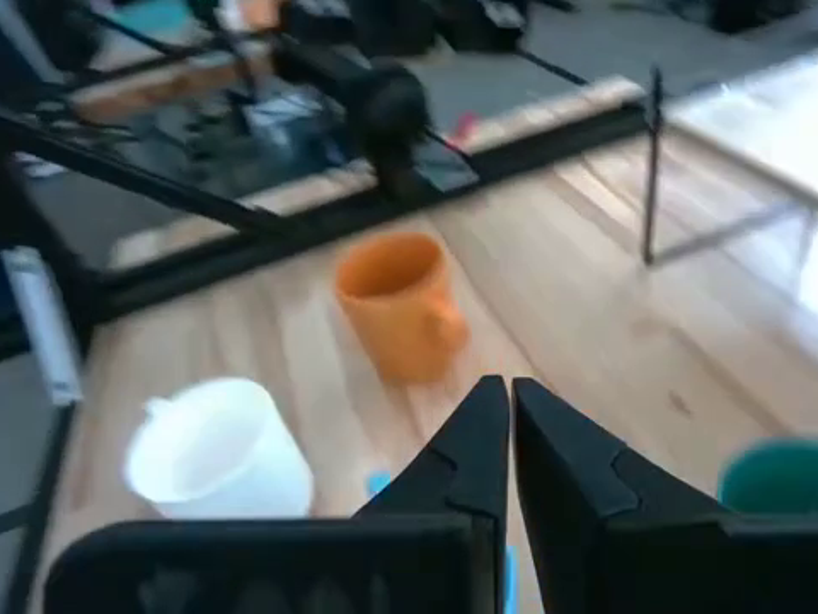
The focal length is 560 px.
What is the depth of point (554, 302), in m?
0.494
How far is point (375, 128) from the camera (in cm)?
57.1
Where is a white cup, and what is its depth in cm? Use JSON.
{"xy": [212, 423], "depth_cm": 36.0}
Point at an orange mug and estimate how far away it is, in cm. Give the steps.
Pixel: (416, 352)
Opposite edges: (378, 236), (423, 381)
Size in pixels = sqrt((423 - 378)^2 + (381 - 236)^2) = 152 px
Actual size: about 11.9 cm
Depth = focal length * actual size / size in pixels = 560 * 11.9 / 152 = 43.8 cm
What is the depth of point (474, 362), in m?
0.456
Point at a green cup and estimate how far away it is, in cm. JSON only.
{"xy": [796, 476], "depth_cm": 25.4}
